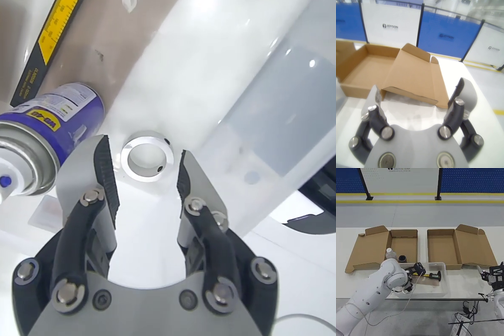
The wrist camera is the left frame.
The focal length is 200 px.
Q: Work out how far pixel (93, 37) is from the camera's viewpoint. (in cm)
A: around 14.2 centimeters
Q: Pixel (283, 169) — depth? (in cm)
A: around 10.5 centimeters
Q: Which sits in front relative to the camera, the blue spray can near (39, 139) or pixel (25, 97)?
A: the blue spray can near (39, 139)
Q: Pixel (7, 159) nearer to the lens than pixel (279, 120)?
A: yes
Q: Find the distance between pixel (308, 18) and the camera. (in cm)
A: around 13.5 centimeters
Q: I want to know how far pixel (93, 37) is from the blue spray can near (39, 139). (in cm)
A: around 10.1 centimeters
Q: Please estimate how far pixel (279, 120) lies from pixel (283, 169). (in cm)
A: around 3.6 centimeters
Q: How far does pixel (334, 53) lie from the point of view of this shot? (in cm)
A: around 10.6 centimeters
